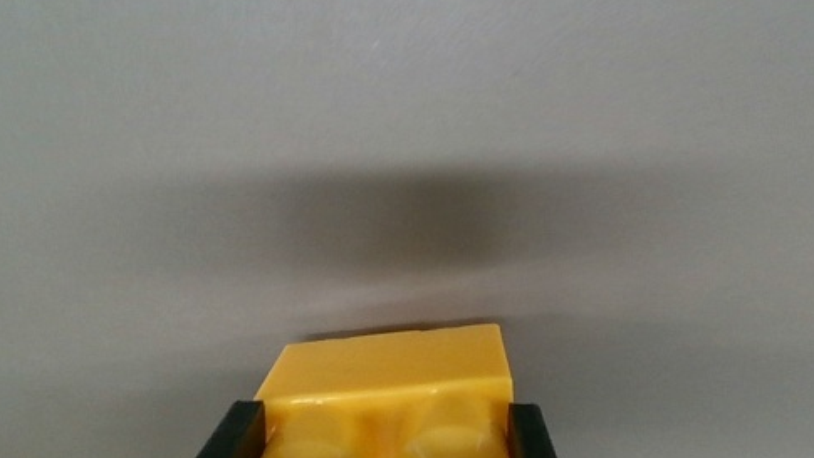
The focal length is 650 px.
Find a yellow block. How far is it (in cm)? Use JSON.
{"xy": [381, 418], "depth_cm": 15.3}
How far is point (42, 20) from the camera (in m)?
0.184
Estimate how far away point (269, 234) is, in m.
0.197
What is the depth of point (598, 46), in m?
0.186
